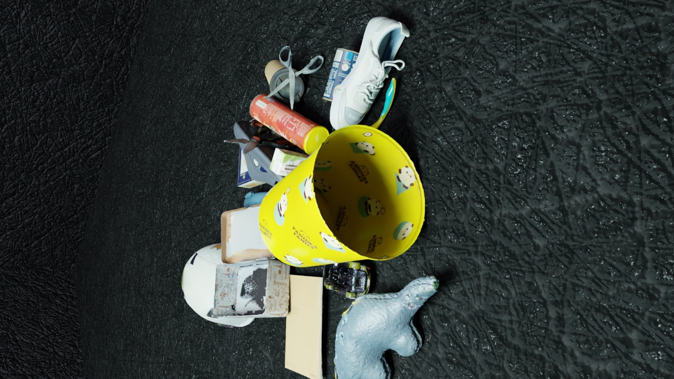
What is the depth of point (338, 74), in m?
0.981
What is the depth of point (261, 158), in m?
1.290
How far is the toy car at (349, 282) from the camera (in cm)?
96.4
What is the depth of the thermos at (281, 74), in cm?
123.2
